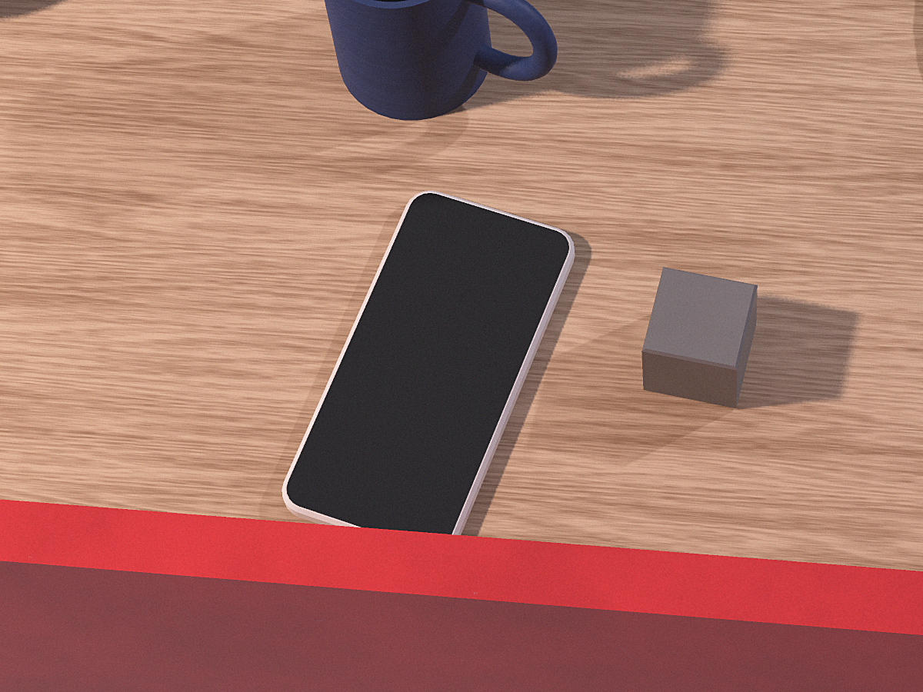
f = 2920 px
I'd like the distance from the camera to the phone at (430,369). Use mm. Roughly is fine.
1161 millimeters
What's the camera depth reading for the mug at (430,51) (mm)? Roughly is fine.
1175 millimeters
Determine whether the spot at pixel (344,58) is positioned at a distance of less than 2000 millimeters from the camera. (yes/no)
yes
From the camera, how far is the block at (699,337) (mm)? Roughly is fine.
1126 millimeters
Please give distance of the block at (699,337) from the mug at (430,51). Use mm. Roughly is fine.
163 millimeters
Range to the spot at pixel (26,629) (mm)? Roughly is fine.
945 millimeters
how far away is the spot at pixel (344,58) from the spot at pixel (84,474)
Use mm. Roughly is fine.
201 millimeters
